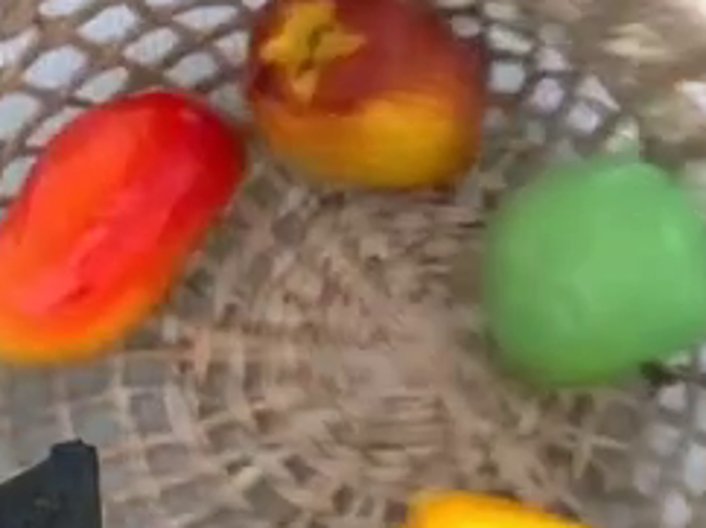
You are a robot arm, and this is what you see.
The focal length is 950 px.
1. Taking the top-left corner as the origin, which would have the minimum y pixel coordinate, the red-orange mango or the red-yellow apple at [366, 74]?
the red-yellow apple
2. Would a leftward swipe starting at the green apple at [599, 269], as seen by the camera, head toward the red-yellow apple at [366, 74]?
yes
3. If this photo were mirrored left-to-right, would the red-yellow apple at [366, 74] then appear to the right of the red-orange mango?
no
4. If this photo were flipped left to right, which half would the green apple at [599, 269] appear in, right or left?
left
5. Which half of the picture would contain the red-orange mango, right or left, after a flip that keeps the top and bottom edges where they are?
right
